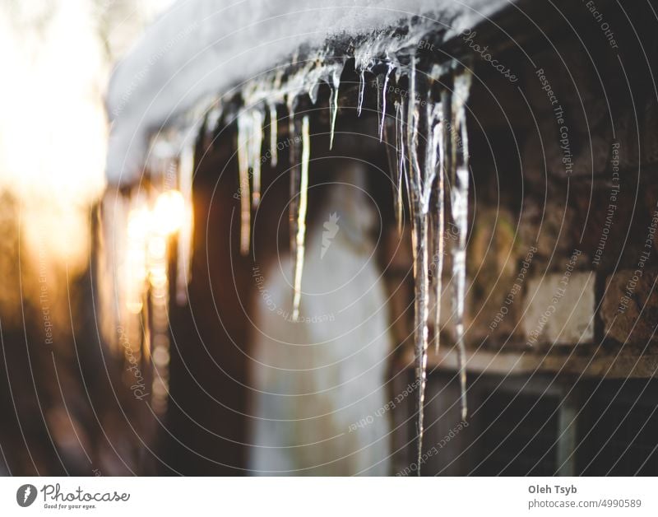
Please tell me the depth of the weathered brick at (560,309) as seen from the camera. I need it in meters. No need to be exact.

1.68 m.

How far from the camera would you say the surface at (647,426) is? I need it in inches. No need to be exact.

64 in.

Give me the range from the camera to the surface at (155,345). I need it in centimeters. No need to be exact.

214 cm.

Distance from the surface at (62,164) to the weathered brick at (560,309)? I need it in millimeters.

1500 mm.

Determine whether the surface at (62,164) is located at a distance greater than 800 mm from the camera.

Yes.

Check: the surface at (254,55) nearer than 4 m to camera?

Yes.

